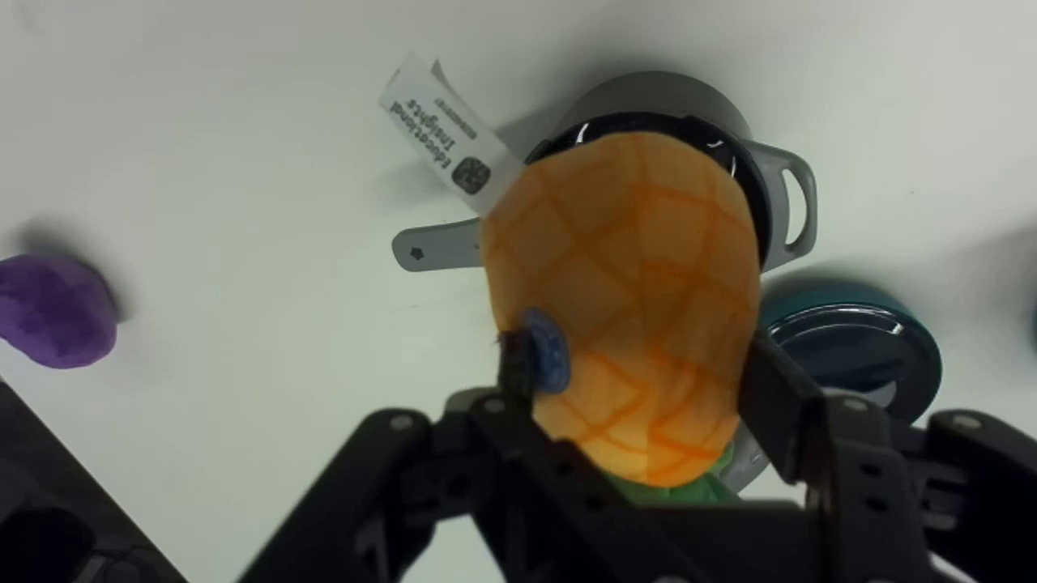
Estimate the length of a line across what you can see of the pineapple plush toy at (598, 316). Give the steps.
True size: about 7.2 cm
Edges: (493, 316), (757, 316)
Size in pixels = 757 - 493 = 264 px
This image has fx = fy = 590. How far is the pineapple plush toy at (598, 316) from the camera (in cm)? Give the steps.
Distance = focal length * true size / size in pixels = 590 * 7.2 / 264 = 16.1 cm
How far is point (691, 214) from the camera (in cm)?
15.5
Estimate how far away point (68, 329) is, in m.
0.418
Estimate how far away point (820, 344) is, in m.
0.342
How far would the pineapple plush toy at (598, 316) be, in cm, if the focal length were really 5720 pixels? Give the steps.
Distance = focal length * true size / size in pixels = 5720 * 7.2 / 264 = 156.0 cm
